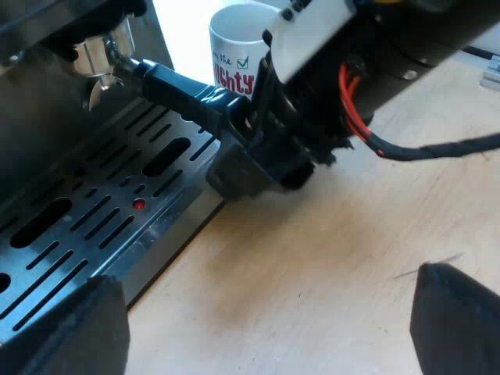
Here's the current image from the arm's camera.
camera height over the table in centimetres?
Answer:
35.4 centimetres.
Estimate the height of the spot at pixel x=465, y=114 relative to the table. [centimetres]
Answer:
0.0 centimetres.
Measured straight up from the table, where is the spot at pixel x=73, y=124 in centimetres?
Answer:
8.2 centimetres.
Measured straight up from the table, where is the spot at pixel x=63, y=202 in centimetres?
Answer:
5.4 centimetres.
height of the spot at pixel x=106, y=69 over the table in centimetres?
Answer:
15.7 centimetres.
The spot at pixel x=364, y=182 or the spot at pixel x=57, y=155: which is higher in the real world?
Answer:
The spot at pixel x=57, y=155.
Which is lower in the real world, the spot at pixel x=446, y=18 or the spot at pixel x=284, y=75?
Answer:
The spot at pixel x=284, y=75.
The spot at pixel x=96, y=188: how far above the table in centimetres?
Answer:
5.6 centimetres.
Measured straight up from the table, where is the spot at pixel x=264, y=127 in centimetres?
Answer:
16.9 centimetres.
